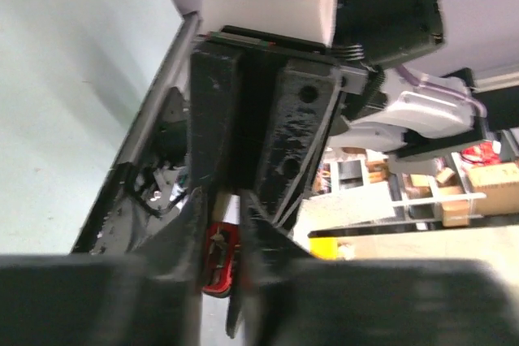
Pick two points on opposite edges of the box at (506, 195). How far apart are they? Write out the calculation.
Physical size ≈ 55.3 cm
Edges: (500, 164), (510, 213)
Size in the image = √((510 - 500)² + (213 - 164)²) = 50 px
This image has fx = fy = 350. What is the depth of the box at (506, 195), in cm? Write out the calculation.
Distance from the camera = focal length · physical size / size in the image = 350 · 55.3 / 50 = 387.1 cm
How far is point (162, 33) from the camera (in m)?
0.554
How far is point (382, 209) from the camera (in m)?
4.111
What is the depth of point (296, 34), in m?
0.150
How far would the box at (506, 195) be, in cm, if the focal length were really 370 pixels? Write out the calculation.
Distance from the camera = focal length · physical size / size in the image = 370 · 55.3 / 50 = 409.2 cm
